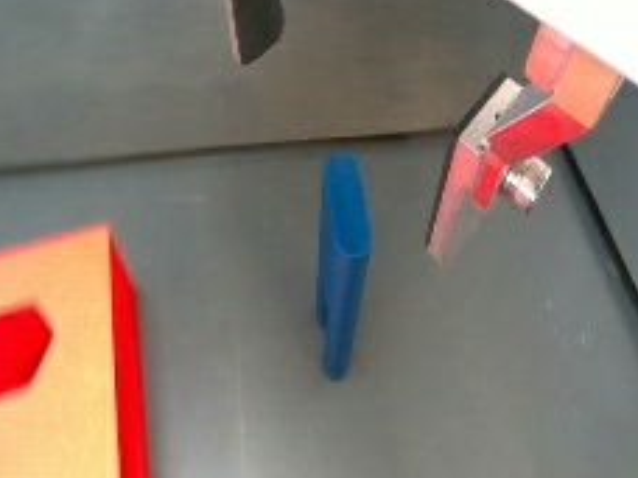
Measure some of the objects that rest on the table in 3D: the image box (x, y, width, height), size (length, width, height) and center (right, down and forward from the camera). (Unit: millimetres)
- blue plastic block: [316, 154, 56, 226], [40, 17, 100], [8, 14, 216] mm

